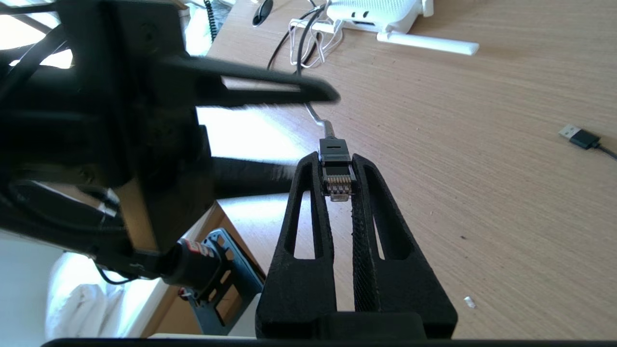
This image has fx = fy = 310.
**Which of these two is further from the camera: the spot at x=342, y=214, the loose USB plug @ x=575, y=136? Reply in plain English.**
Looks like the spot at x=342, y=214.

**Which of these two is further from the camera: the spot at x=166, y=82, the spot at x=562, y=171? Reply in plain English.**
Looks like the spot at x=562, y=171.

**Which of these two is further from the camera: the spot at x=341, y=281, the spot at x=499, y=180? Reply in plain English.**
Looks like the spot at x=341, y=281.

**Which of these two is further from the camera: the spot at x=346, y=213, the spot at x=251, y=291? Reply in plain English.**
Looks like the spot at x=251, y=291.

